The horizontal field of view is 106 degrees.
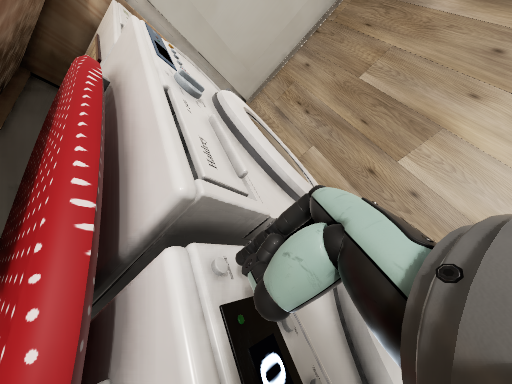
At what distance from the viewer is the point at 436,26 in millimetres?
853

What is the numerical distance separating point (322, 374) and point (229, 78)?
1.46 m

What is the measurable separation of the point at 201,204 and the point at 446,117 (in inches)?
40.18

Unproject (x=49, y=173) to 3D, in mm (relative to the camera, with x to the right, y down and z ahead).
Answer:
(-194, -17, 182)

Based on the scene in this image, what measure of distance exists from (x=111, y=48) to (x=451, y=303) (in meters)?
0.75

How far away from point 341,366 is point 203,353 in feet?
0.57

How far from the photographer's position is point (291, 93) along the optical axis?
123.8cm

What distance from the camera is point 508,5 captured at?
0.73 m

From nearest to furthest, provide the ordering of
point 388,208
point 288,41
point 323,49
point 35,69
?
point 388,208 → point 35,69 → point 323,49 → point 288,41

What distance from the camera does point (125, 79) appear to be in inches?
13.26

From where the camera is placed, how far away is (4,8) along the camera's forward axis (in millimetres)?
365

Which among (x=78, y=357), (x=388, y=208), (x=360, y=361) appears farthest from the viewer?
(x=388, y=208)

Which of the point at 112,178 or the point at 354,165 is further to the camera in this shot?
the point at 354,165

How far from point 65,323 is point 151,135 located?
167 millimetres

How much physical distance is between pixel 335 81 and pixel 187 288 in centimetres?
126.1

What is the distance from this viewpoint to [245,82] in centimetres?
134.7

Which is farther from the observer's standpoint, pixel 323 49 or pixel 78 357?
pixel 323 49

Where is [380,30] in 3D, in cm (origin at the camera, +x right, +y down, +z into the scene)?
(64.3, -83.4, 99.9)

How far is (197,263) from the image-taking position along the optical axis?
0.481 feet

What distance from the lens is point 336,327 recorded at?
24.9cm

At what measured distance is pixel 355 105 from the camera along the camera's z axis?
3.191 ft

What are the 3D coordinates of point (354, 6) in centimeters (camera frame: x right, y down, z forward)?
(57.5, -108.4, 113.1)

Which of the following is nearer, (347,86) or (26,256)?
(26,256)
